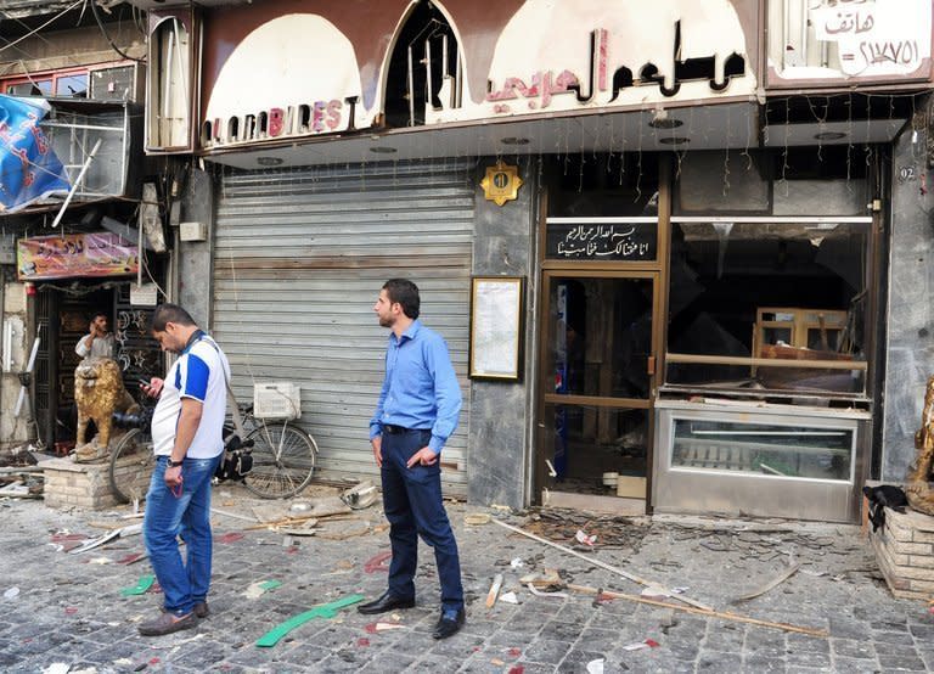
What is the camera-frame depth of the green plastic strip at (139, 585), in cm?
552.0
